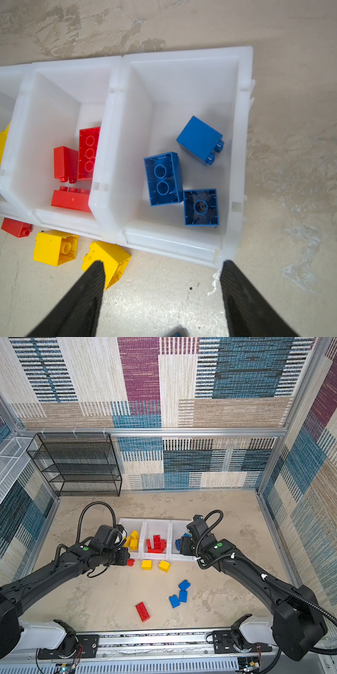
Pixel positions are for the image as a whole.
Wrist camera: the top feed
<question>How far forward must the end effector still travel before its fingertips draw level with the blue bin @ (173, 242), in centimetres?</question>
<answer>about 7.0 cm</answer>
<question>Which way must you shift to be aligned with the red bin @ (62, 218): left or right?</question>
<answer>left</answer>
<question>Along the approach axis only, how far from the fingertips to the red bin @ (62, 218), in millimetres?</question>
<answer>about 110 mm</answer>
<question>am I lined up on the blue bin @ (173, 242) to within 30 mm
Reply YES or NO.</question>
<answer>NO</answer>
